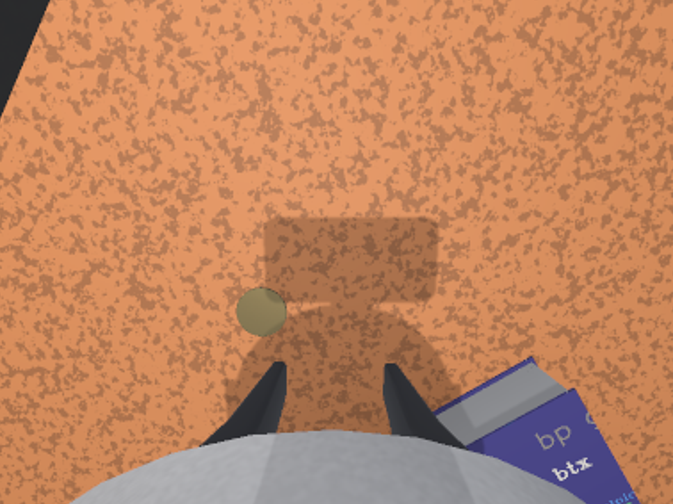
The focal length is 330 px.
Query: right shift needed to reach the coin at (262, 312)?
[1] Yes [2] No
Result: 2
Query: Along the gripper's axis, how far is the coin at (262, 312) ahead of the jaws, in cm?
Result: 1.5 centimeters.
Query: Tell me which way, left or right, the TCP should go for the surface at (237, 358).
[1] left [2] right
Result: 1
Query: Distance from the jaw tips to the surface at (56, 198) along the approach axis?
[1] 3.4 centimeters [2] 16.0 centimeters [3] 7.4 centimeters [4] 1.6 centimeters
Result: 4
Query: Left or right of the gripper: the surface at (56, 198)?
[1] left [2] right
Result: 1
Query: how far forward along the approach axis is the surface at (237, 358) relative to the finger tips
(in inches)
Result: 0.7 inches.
